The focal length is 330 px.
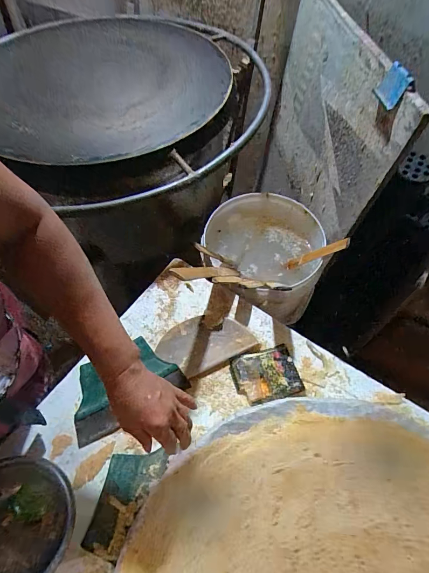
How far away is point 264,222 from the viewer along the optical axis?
2.950 ft

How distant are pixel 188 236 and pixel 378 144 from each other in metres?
0.509

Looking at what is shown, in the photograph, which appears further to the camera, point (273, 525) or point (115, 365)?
point (273, 525)

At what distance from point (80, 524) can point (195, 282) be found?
1.445ft

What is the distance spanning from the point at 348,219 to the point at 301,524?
0.631m

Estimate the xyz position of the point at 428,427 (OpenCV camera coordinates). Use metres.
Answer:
(0.353, 0.232, 0.547)

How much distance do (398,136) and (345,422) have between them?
1.699 feet

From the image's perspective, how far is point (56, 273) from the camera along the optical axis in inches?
14.36

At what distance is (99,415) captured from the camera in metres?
0.561

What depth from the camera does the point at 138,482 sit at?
1.661 feet

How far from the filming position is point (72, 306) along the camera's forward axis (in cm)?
37.3

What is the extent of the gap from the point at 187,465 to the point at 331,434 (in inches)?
9.06

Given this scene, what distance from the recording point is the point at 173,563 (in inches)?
17.29

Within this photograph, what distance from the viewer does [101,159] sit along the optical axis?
64.3cm

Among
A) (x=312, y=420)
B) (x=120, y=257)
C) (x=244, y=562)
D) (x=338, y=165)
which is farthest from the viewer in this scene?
(x=120, y=257)

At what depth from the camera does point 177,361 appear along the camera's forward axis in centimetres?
59.7

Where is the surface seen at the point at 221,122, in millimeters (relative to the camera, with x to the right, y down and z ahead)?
(16, -359, 728)

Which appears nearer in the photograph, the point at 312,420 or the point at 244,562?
the point at 244,562

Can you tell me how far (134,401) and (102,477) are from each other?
212 millimetres

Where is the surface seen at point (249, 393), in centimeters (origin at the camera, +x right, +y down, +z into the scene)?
(6.1, 18.7, 58.0)

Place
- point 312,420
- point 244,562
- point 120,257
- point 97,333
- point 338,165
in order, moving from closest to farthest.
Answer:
point 97,333
point 244,562
point 312,420
point 338,165
point 120,257

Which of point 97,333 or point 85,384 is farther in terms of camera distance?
point 85,384

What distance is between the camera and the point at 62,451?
1.747 ft
